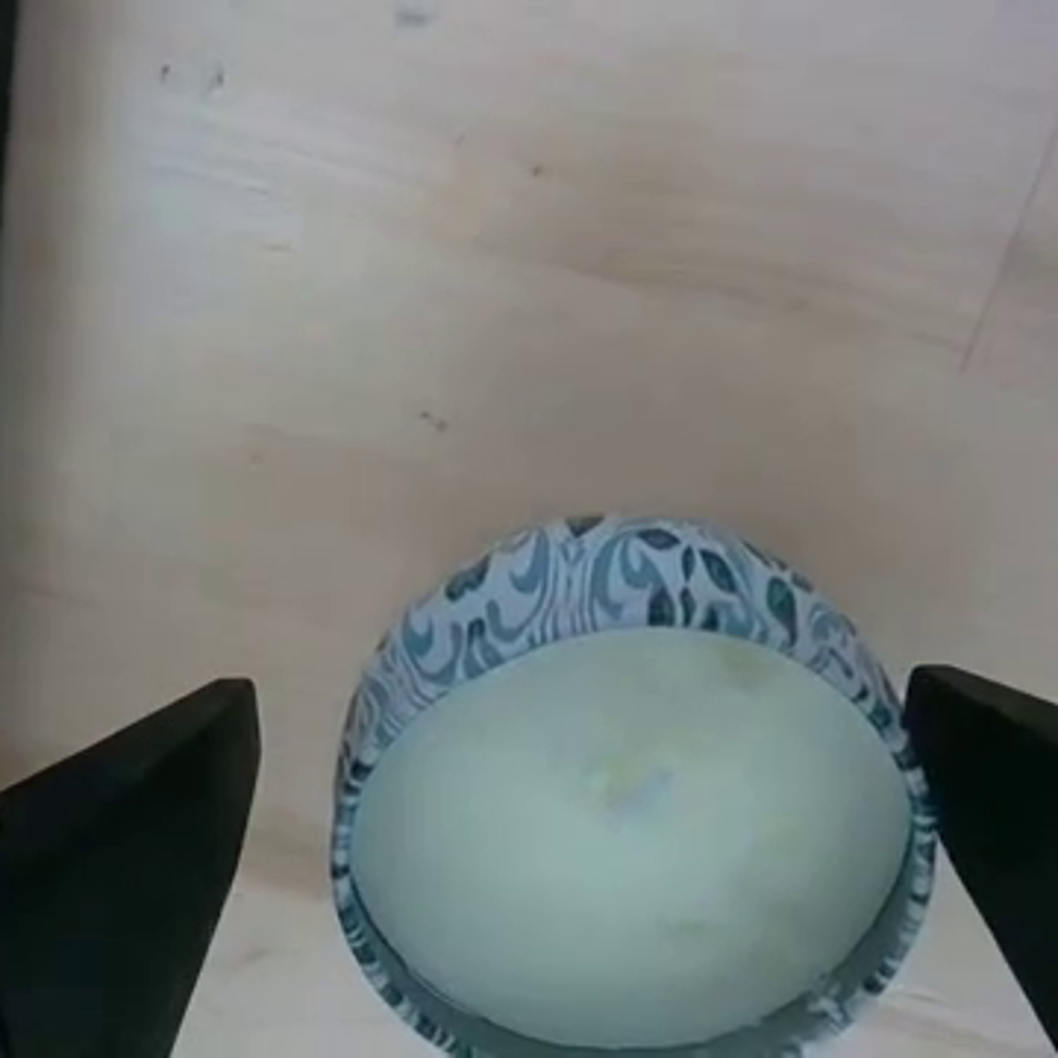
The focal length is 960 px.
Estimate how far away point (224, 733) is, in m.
0.097
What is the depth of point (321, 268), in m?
0.112
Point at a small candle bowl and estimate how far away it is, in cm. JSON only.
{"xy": [592, 583], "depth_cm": 8.9}
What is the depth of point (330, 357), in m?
0.116
